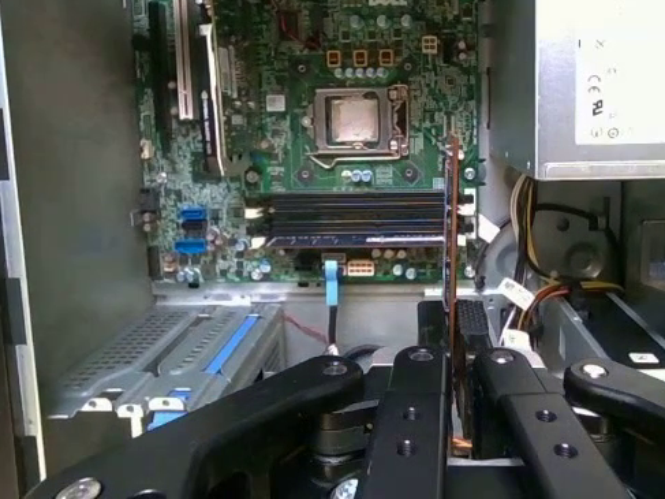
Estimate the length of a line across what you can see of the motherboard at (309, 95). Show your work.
True span ≈ 24.5 cm
Edge pixels: (139, 99), (480, 93)
Span in the image = √((480 - 139)² + (99 - 93)²) = 341 px
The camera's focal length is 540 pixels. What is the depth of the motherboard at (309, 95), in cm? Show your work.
Depth = focal length × true span / span in the image = 540 × 24.5 / 341 = 38.8 cm
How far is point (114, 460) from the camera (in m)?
0.079
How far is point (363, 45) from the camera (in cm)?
38.1
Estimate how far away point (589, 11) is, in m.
0.237
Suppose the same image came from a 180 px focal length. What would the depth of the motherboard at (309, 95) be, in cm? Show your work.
Depth = focal length × true span / span in the image = 180 × 24.5 / 341 = 12.9 cm
